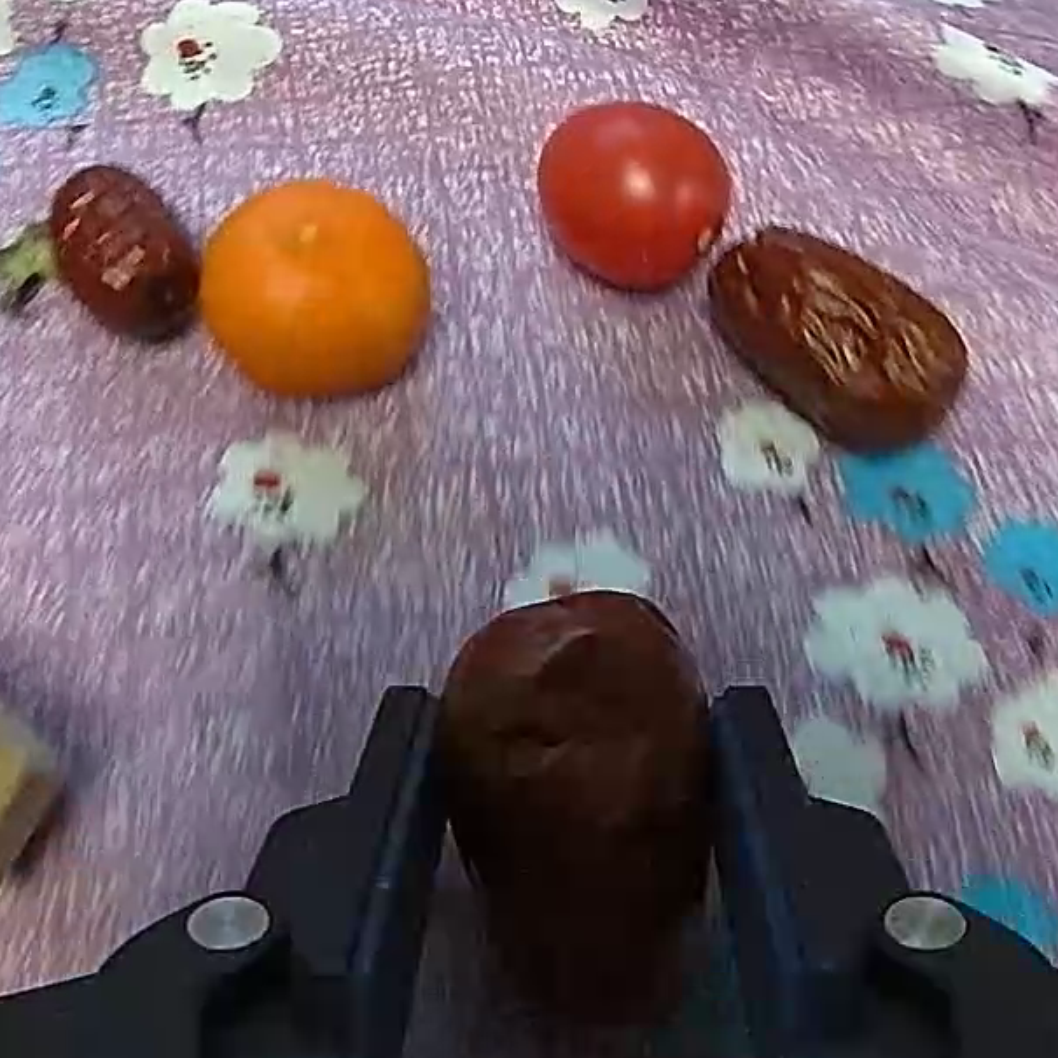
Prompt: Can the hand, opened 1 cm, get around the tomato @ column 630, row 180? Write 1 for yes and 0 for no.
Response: 0

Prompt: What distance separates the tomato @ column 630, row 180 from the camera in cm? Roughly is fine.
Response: 16

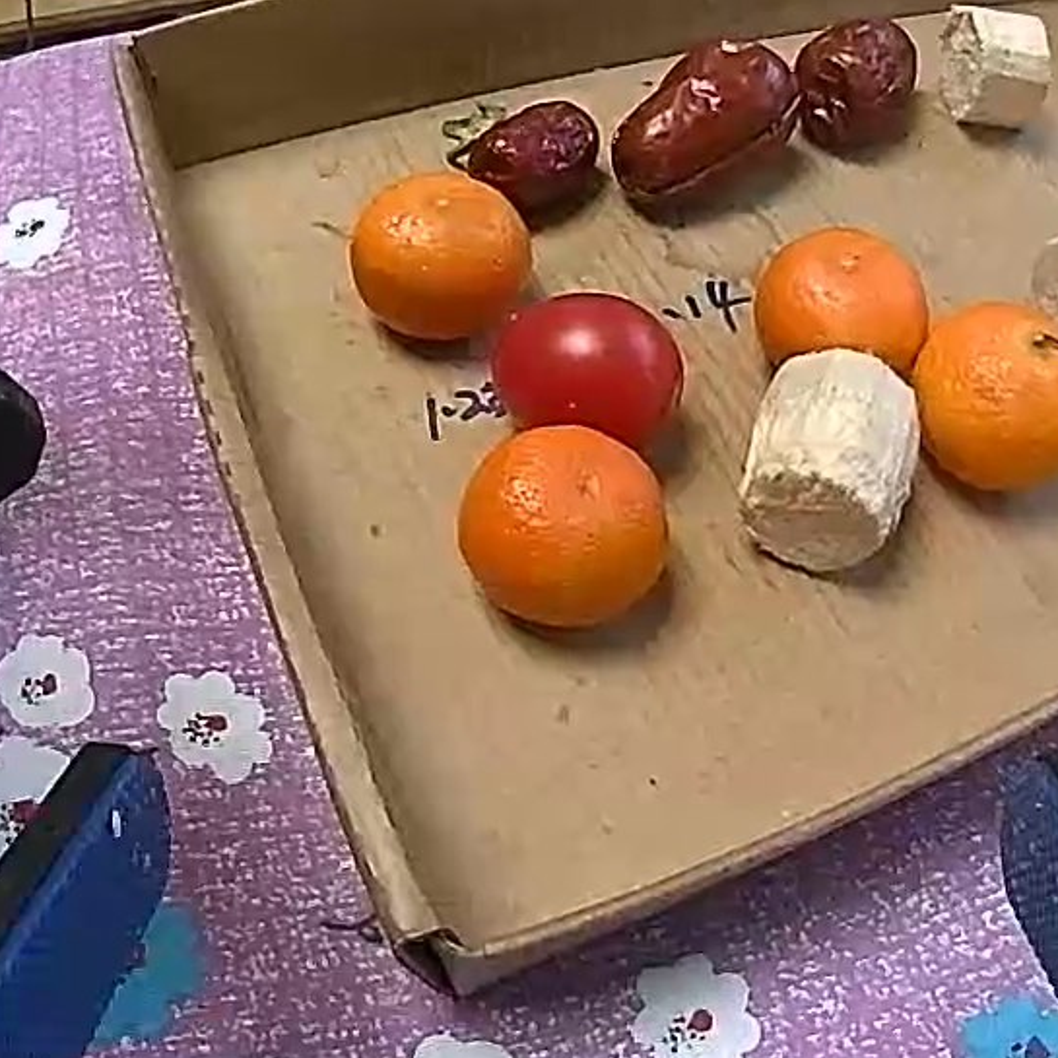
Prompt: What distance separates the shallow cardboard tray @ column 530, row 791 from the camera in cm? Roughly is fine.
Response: 18

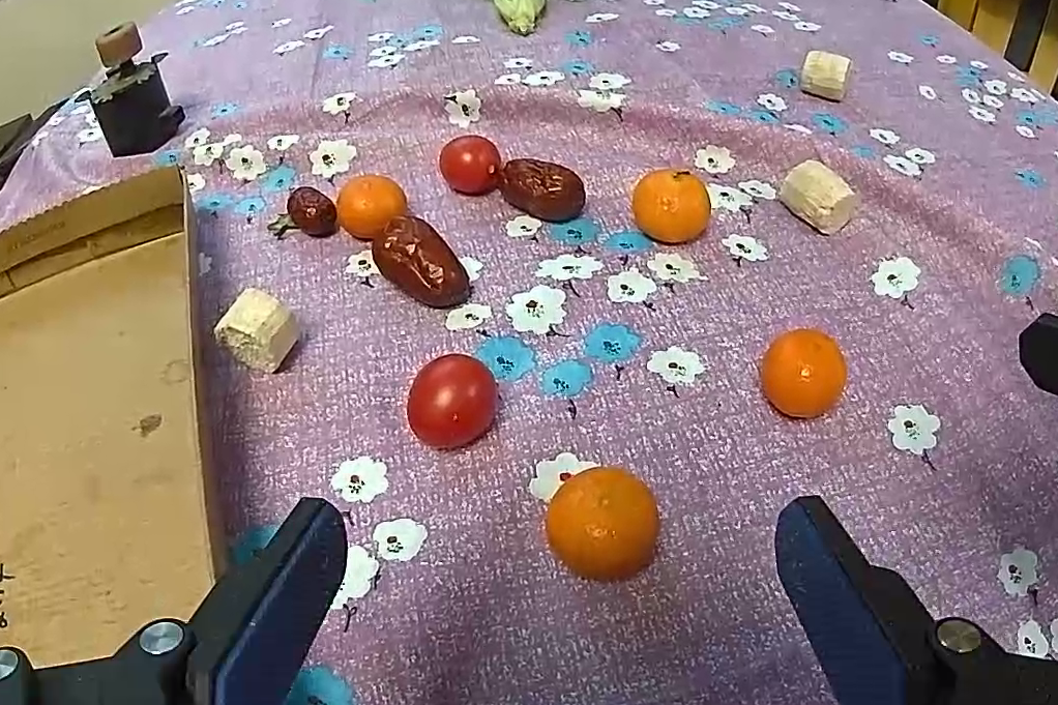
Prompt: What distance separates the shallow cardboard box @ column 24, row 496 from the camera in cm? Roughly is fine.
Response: 19

